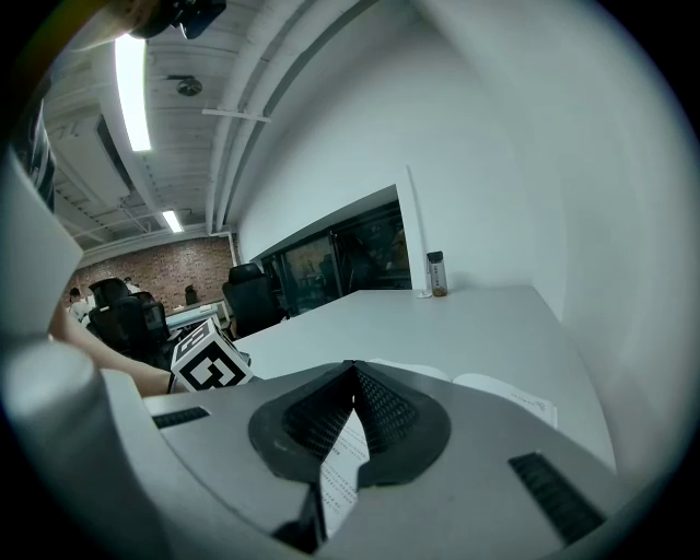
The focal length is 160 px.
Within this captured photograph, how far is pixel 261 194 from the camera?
6.901ft

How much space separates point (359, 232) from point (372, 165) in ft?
2.107

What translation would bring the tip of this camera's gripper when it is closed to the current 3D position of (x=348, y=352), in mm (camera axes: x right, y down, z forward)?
(-6, 135, 305)

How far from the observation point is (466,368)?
0.820 ft

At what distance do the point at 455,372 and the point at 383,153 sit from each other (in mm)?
1099

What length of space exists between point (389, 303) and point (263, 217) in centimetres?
234.5

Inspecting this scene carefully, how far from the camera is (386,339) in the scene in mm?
437

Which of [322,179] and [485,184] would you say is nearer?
[485,184]

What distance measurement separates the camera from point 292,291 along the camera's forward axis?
2.742m

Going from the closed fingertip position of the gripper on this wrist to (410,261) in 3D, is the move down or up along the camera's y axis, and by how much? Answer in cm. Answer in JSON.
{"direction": "up", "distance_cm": 15.8}

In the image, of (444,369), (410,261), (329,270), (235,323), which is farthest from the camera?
(329,270)

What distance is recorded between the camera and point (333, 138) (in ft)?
3.419

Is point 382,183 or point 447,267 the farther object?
point 382,183

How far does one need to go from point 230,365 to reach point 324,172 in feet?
4.689

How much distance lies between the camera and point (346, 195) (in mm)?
1090

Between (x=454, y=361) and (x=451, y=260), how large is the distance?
616 mm

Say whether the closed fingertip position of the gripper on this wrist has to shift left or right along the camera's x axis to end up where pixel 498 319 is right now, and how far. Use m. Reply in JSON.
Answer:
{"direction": "right", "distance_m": 0.407}

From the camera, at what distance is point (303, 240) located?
6.965 feet

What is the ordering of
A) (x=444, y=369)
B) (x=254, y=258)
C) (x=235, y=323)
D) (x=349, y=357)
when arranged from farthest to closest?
(x=254, y=258) → (x=235, y=323) → (x=349, y=357) → (x=444, y=369)

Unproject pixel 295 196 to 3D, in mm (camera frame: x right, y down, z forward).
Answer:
(-577, -853, 1509)

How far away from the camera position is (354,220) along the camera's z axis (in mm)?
1425

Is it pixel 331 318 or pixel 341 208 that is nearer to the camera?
pixel 331 318

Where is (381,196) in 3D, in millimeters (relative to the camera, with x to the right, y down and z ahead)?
(184, -555, 1006)

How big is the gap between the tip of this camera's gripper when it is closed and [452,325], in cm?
43.0

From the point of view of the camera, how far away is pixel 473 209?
62.4 centimetres

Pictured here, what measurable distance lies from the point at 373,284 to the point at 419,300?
0.848m

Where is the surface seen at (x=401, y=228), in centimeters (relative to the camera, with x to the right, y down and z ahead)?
(36.8, -39.9, 118.8)
